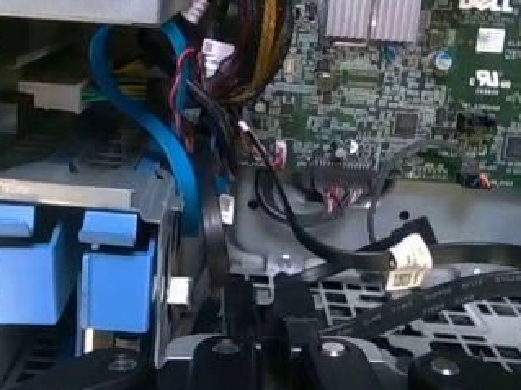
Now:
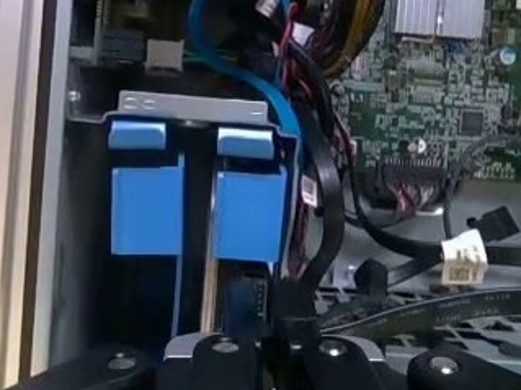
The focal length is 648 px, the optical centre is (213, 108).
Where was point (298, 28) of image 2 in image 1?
[215, 47]
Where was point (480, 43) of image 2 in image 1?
[418, 45]
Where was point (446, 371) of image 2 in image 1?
on the gripper
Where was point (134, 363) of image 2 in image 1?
on the gripper
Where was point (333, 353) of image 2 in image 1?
on the gripper
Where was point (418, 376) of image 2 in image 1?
on the gripper
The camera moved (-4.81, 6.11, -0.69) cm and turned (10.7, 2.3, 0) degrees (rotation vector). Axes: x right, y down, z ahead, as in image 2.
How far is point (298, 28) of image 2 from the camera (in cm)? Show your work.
Match in image 1: (215, 47)
Lens distortion: small
With the camera's turn undone = (215, 47) rotated by (-10.7, -2.3, 0) degrees = (189, 168)
Shift in y = 168 − 28 = 140 px
Pixels from centre = 168 − 108 = 60 px
Depth = (focal length × move down − pixels from centre × move ahead) / shift = (648 × 6.11 − 60 × (-0.69)) / 140 = (3959.28 − (-41.4)) / 140 = 4000.68 / 140 = 28.6 cm
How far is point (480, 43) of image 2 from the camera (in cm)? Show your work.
Match in image 1: (418, 45)
Lens distortion: small
With the camera's turn undone = (418, 45) rotated by (-10.7, -2.3, 0) degrees = (390, 166)
Shift in y = 166 − 43 = 123 px
Pixels from centre = 166 − 108 = 58 px
Depth = (focal length × move down − pixels from centre × move ahead) / shift = (648 × 6.11 − 58 × (-0.69)) / 123 = (3959.28 − (-40.02)) / 123 = 3999.3 / 123 = 32.5 cm
